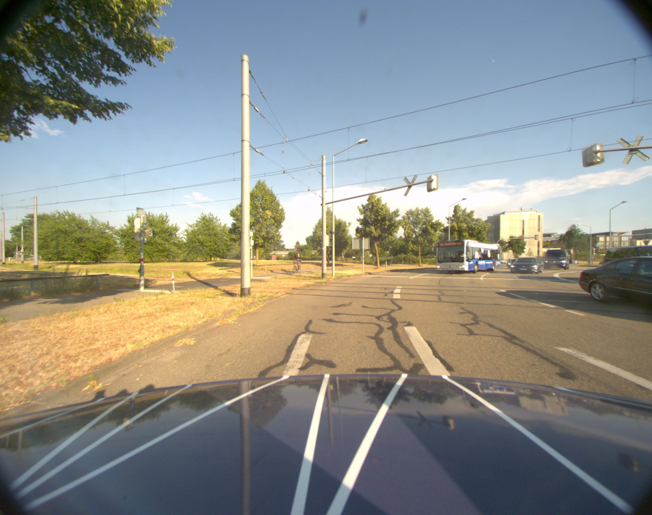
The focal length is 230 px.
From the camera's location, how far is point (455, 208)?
1535 inches

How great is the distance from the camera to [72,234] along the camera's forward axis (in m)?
34.8

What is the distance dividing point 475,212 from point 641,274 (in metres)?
33.1

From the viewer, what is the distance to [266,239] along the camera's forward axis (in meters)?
24.3

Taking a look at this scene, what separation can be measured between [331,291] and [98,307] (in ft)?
27.5

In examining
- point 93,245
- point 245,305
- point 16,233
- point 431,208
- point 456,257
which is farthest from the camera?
point 16,233

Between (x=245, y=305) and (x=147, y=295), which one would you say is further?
(x=147, y=295)

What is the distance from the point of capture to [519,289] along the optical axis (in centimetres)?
1112

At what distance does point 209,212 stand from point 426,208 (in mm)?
40997

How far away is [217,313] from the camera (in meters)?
6.27

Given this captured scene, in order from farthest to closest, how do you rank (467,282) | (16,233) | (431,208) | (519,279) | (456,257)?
(16,233) > (431,208) > (456,257) > (519,279) > (467,282)

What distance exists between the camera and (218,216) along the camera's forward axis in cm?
4729

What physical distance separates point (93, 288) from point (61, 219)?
3674cm

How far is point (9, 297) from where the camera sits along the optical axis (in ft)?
27.6

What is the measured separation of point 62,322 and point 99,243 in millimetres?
43807

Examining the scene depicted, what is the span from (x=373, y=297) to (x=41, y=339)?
30.1 feet

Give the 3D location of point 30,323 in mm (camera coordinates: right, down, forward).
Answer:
(-7674, 1629, 5923)

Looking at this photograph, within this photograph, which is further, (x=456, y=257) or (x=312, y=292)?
(x=456, y=257)

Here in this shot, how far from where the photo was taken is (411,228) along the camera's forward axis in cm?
3299

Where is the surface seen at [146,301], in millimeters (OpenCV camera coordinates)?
(-6550, 1512, 8291)

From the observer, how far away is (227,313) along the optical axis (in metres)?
6.36

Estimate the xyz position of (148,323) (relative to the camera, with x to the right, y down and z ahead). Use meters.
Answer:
(-4.43, 1.55, 5.67)

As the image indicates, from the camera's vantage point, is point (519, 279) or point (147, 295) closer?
point (147, 295)
